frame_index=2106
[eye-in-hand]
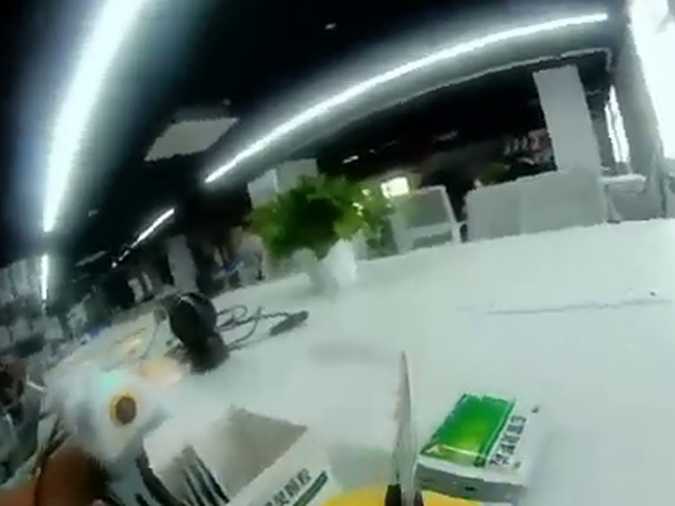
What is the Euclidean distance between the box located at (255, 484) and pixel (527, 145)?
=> 4.627 m
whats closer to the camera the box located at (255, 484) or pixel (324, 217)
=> The box located at (255, 484)
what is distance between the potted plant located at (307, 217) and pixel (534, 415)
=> 0.759 m
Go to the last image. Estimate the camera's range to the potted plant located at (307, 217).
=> 0.895 m
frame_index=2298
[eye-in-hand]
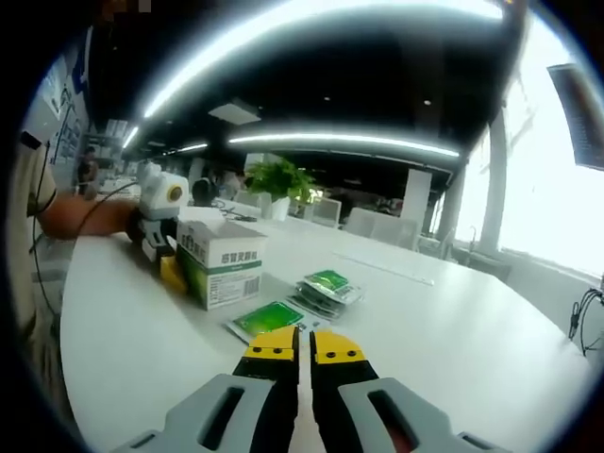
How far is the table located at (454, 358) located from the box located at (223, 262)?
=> 0.267 m
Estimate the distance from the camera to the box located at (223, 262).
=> 0.174 m
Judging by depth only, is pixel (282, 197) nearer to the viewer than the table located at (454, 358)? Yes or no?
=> No
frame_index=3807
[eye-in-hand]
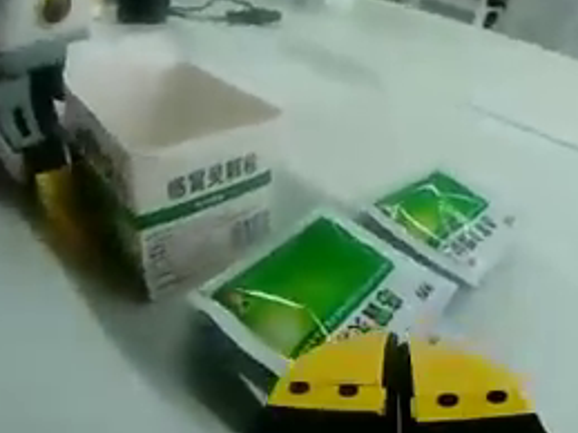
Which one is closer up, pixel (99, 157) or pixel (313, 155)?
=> Pixel (99, 157)
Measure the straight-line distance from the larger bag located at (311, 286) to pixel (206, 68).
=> 0.375 m
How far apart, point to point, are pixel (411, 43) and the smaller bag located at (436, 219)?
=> 0.576 m
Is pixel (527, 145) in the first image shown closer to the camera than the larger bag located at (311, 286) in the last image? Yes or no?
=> No
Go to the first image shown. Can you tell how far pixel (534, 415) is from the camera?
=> 0.187 m
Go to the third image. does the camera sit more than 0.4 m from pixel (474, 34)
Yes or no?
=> Yes
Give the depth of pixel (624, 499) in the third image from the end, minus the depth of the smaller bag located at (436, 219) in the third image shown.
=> -0.123 m
